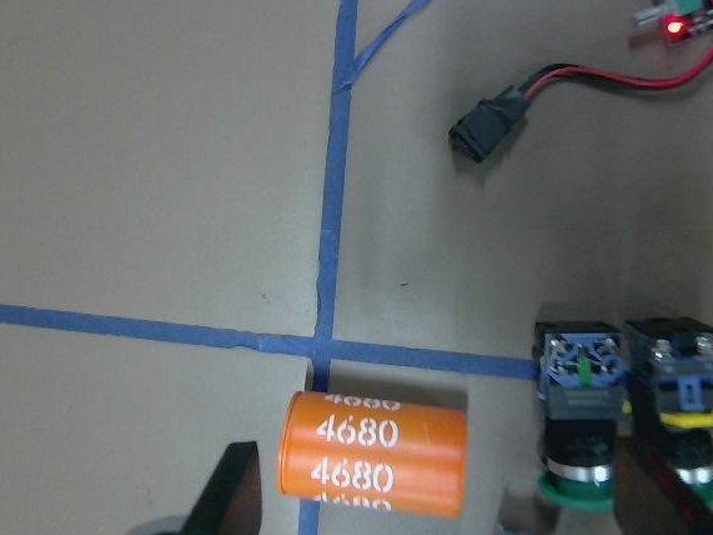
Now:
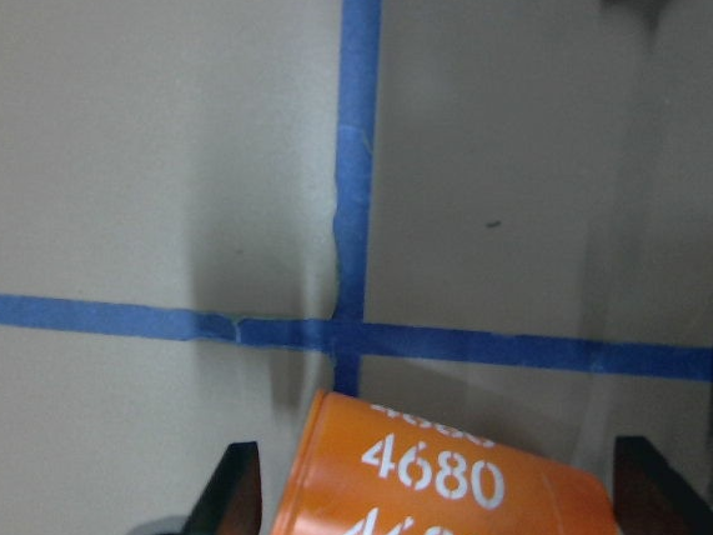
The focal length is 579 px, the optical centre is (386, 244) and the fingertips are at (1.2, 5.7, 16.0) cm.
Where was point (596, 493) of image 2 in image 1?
[454, 424]
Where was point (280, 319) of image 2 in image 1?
[285, 336]
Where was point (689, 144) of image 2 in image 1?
[505, 243]
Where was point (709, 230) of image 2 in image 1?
[522, 291]
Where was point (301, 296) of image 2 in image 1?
[297, 323]
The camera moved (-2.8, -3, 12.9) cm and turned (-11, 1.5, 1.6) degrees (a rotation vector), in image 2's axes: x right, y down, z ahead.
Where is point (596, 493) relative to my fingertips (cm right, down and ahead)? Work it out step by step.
In image 1: (454, 424)
Lens distortion: small
With the camera's turn undone = (454, 424) rotated by (11, -1.5, -1.6) degrees = (440, 306)
Parallax in y = 306 - 493 = -187 px
Pixels from centre = 306 - 244 = 62 px
Depth = (focal length * move down - pixels from centre * move ahead) / parallax = (579 * (-3) - 62 * 12.9) / (-187) = (-1737 - 799.8) / (-187) = -2536.8 / (-187) = 13.6 cm
Right of the camera = (x - centre x) * depth / focal length = (596 - 386) * 13.6 / 579 = 4.9 cm
Down from the camera = (y - centre y) * depth / focal length = (493 - 244) * 13.6 / 579 = 5.8 cm
Offset = (right, down, depth) - fingertips = (4.9, 5.8, 13.6) - (1.2, 5.7, 16.0) = (3.7, 0.1, -2.4) cm
Between the fingers? maybe
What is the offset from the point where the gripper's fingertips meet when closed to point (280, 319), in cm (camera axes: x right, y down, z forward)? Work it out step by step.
In image 1: (285, 336)
Lens distortion: small
With the camera's turn undone = (285, 336) rotated by (11, -1.5, -1.6) degrees = (272, 227)
Parallax in y = 227 - 319 = -92 px
Pixels from centre = 227 - 244 = -17 px
Depth = (focal length * move down - pixels from centre * move ahead) / parallax = (579 * (-3) - (-17) * 12.9) / (-92) = (-1737 - (-219.3)) / (-92) = -1517.7 / (-92) = 16.5 cm
Right of the camera = (x - centre x) * depth / focal length = (280 - 386) * 16.5 / 579 = -3.0 cm
Down from the camera = (y - centre y) * depth / focal length = (319 - 244) * 16.5 / 579 = 2.1 cm
Offset = (right, down, depth) - fingertips = (-3.0, 2.1, 16.5) - (1.2, 5.7, 16.0) = (-4.2, -3.6, 0.5) cm
Between the fingers? no
